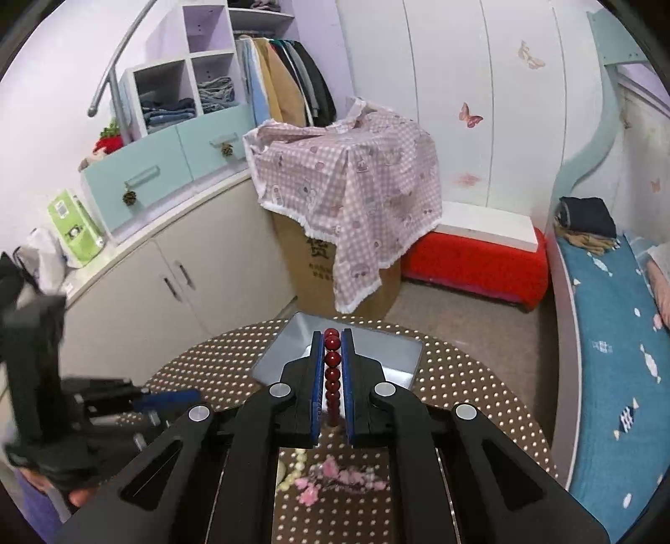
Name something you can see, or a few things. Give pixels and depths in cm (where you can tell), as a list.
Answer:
- open grey box (377, 356)
- red bead bracelet (332, 360)
- pink trinket (333, 473): 19.0 cm

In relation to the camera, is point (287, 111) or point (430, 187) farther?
point (430, 187)

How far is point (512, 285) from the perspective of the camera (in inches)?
40.48

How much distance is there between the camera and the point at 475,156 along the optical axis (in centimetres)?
108.3

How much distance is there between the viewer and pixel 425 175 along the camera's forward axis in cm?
107.6

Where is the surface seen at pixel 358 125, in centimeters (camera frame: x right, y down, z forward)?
(14.7, -80.3, 117.6)

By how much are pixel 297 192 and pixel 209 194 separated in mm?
323

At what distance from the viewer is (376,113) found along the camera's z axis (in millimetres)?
1100

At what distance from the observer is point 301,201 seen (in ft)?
2.903

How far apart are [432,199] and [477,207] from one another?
328 mm

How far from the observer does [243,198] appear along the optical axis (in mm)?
940

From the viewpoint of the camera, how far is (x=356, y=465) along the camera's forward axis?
7.86 inches

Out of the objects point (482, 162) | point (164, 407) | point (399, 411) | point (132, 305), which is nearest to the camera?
point (399, 411)

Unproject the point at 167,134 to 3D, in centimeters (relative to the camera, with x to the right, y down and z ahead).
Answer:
(-57.4, -51.2, 67.3)

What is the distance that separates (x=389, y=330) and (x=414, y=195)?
0.874m

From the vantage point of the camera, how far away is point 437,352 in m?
0.283

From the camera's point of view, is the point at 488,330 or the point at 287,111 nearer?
the point at 287,111

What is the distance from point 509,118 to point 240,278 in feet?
4.871
